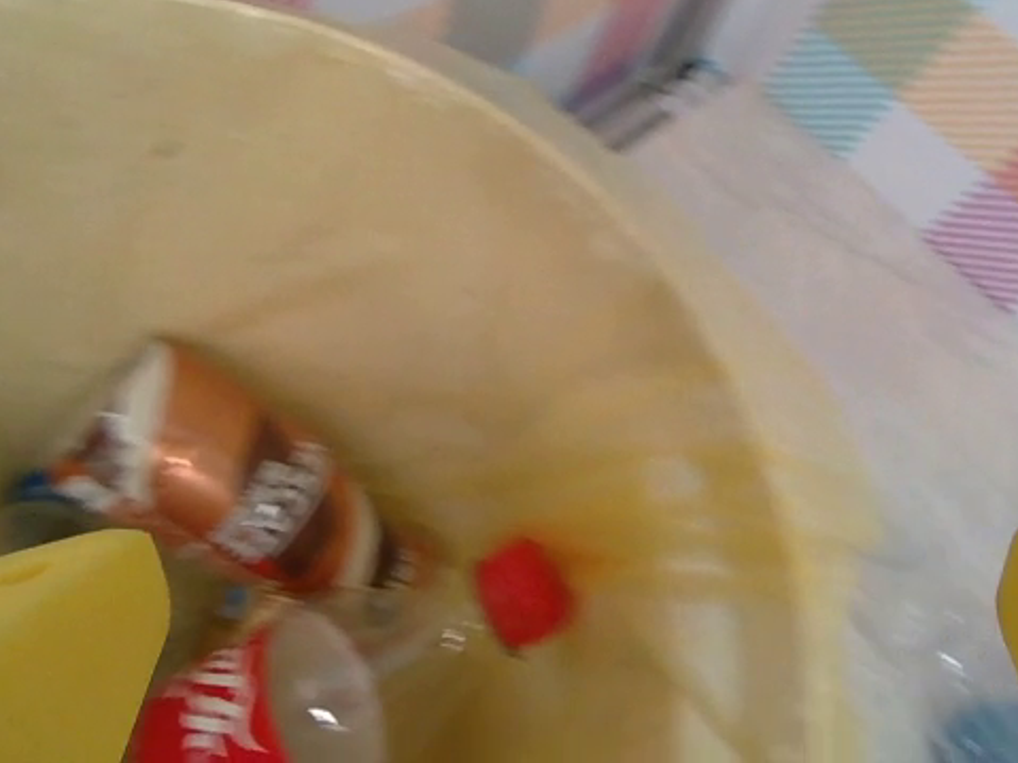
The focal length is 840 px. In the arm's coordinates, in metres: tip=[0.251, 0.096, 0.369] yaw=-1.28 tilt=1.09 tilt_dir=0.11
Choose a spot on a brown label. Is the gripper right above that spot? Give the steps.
Brown label: pixel (224, 489)
Spot straight below the gripper: (365, 735)
Offset right in the picture ≈ -0.056 m
Offset up in the picture ≈ 0.072 m
Picture right, in the arm's axes = (cos(yaw), sin(yaw)) = (cos(-1.28), sin(-1.28)) = (0.287, -0.958)
Picture up, in the arm's axes = (-sin(yaw), cos(yaw)) = (0.958, 0.287)
Move = offset right * picture right + offset up * picture up = -0.056 * (0.287, -0.958) + 0.072 * (0.958, 0.287) = (0.053, 0.074) m
Target = tip + move = (0.251, 0.096) + (0.053, 0.074) = (0.304, 0.170) m
Length of the move = sqrt(0.053^2 + 0.074^2) = 0.091 m
Lined up (within 0.02 m)? 0.091 >= 0.02, so no
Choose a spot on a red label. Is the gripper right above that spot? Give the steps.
Red label: pixel (224, 713)
Spot straight below the gripper: (365, 735)
Offset right in the picture ≈ -0.041 m
Offset up in the picture ≈ 0.004 m
Picture right, in the arm's axes = (cos(yaw), sin(yaw)) = (cos(-1.28), sin(-1.28)) = (0.287, -0.958)
Picture up, in the arm's axes = (-sin(yaw), cos(yaw)) = (0.958, 0.287)
Move = offset right * picture right + offset up * picture up = -0.041 * (0.287, -0.958) + 0.004 * (0.958, 0.287) = (-0.008, 0.040) m
Target = tip + move = (0.251, 0.096) + (-0.008, 0.040) = (0.243, 0.136) m
Length of the move = sqrt((-0.008)^2 + 0.040^2) = 0.041 m
Lined up (within 0.02 m)? 0.041 >= 0.02, so no
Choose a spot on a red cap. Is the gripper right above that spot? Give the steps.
Red cap: pixel (521, 591)
Spot straight below the gripper: (365, 735)
Offset right in the picture ≈ 0.037 m
Offset up in the picture ≈ 0.035 m
Picture right, in the arm's axes = (cos(yaw), sin(yaw)) = (cos(-1.28), sin(-1.28)) = (0.287, -0.958)
Picture up, in the arm's axes = (-sin(yaw), cos(yaw)) = (0.958, 0.287)
Move = offset right * picture right + offset up * picture up = 0.037 * (0.287, -0.958) + 0.035 * (0.958, 0.287) = (0.044, -0.025) m
Target = tip + move = (0.251, 0.096) + (0.044, -0.025) = (0.295, 0.071) m
Length of the move = sqrt(0.044^2 + (-0.025)^2) = 0.051 m
Lined up (within 0.02 m)? 0.051 >= 0.02, so no
